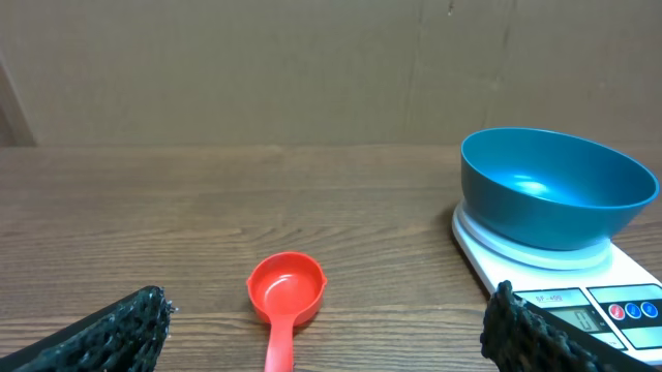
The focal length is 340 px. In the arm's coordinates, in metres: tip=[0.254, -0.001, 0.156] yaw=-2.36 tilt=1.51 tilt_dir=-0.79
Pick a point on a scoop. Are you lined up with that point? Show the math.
Scoop: at (286, 282)
Going straight down, the gripper lands: below the picture
Error right in the picture ≈ -0.037 m
Error up in the picture ≈ 0.161 m
Picture right, in the arm's axes = (cos(yaw), sin(yaw)) = (cos(-2.36), sin(-2.36)) = (-0.710, -0.704)
Picture up, in the arm's axes = (-sin(yaw), cos(yaw)) = (0.704, -0.710)
Move = error right × picture right + error up × picture up = -0.037 × (-0.710, -0.704) + 0.161 × (0.704, -0.710) = (0.140, -0.088) m
Target = tip + move = (0.254, -0.001) + (0.140, -0.088) = (0.394, -0.089) m
Length of the move = √(0.140² + (-0.088)²) = 0.165 m
Lined up (within 0.02 m)? 0.165 ≥ 0.02, so no
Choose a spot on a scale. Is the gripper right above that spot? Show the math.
Scale: at (587, 283)
Going straight down, the gripper lands: below the picture
Error right in the picture ≈ 0.231 m
Error up in the picture ≈ 0.149 m
Picture right, in the arm's axes = (cos(yaw), sin(yaw)) = (cos(-2.36), sin(-2.36)) = (-0.710, -0.704)
Picture up, in the arm's axes = (-sin(yaw), cos(yaw)) = (0.704, -0.710)
Move = error right × picture right + error up × picture up = 0.231 × (-0.710, -0.704) + 0.149 × (0.704, -0.710) = (-0.059, -0.268) m
Target = tip + move = (0.254, -0.001) + (-0.059, -0.268) = (0.195, -0.269) m
Length of the move = √((-0.059)² + (-0.268)²) = 0.274 m
Lined up (within 0.02 m)? 0.274 ≥ 0.02, so no
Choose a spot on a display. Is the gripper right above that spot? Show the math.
Display: at (575, 315)
Going straight down, the gripper lands: below the picture
Error right in the picture ≈ 0.203 m
Error up in the picture ≈ 0.118 m
Picture right, in the arm's axes = (cos(yaw), sin(yaw)) = (cos(-2.36), sin(-2.36)) = (-0.710, -0.704)
Picture up, in the arm's axes = (-sin(yaw), cos(yaw)) = (0.704, -0.710)
Move = error right × picture right + error up × picture up = 0.203 × (-0.710, -0.704) + 0.118 × (0.704, -0.710) = (-0.061, -0.227) m
Target = tip + move = (0.254, -0.001) + (-0.061, -0.227) = (0.193, -0.228) m
Length of the move = √((-0.061)² + (-0.227)²) = 0.235 m
Lined up (within 0.02 m)? 0.235 ≥ 0.02, so no
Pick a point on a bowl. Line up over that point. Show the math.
Bowl: at (557, 190)
Going straight down, the gripper lands: below the picture
Error right in the picture ≈ 0.264 m
Error up in the picture ≈ 0.268 m
Picture right, in the arm's axes = (cos(yaw), sin(yaw)) = (cos(-2.36), sin(-2.36)) = (-0.710, -0.704)
Picture up, in the arm's axes = (-sin(yaw), cos(yaw)) = (0.704, -0.710)
Move = error right × picture right + error up × picture up = 0.264 × (-0.710, -0.704) + 0.268 × (0.704, -0.710) = (0.001, -0.376) m
Target = tip + move = (0.254, -0.001) + (0.001, -0.376) = (0.255, -0.377) m
Length of the move = √(0.001² + (-0.376)²) = 0.376 m
Lined up before moving (within 0.02 m)? 0.376 ≥ 0.02, so no
